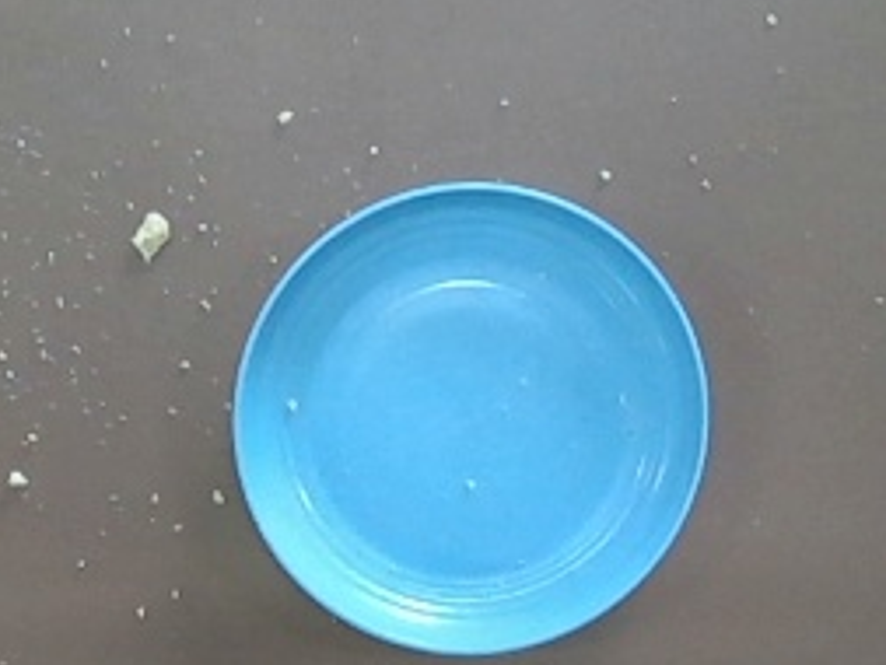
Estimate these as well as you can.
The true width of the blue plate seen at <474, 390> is 19.6cm.
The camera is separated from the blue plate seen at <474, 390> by 58.1cm.
